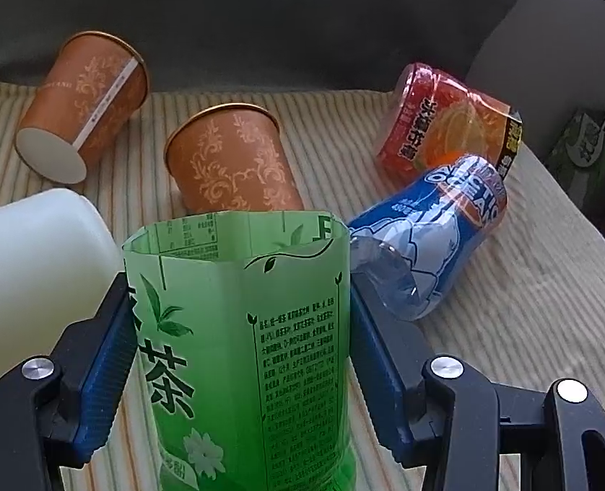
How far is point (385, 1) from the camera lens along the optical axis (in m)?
0.394

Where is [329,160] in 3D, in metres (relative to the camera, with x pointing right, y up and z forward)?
(0.021, 0.064, 0.335)

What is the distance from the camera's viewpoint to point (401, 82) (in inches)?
12.45

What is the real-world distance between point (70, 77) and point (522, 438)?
27.0 centimetres

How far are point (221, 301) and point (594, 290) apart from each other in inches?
13.50

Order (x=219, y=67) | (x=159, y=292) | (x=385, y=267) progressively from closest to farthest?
(x=159, y=292) → (x=385, y=267) → (x=219, y=67)

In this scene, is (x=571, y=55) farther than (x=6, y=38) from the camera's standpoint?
Yes

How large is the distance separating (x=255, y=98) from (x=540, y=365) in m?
0.305

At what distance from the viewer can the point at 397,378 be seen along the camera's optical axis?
0.275 ft

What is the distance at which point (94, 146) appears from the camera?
23.3 cm

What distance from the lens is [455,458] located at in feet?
0.207

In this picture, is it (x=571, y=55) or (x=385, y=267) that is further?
(x=571, y=55)

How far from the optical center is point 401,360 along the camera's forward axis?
88mm

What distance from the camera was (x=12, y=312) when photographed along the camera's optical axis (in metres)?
0.137

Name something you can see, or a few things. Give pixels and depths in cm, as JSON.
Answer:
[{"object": "green cut-bottle cup", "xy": [245, 381], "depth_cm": 9.6}]

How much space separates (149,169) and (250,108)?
88 mm

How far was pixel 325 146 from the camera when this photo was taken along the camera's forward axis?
343mm

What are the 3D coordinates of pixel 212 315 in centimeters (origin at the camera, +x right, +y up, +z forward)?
(-1.8, -1.5, 9.1)
